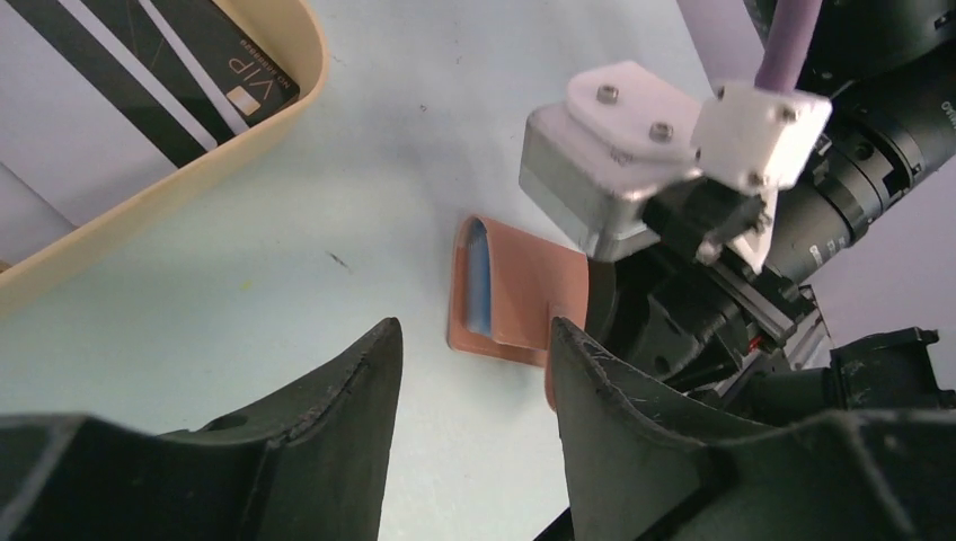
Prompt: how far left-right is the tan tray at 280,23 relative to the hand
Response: 8.3 cm to the left

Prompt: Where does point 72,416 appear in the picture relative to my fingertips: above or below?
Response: below

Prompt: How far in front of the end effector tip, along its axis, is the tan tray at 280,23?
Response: about 13.1 cm

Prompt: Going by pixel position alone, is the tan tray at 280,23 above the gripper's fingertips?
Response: yes

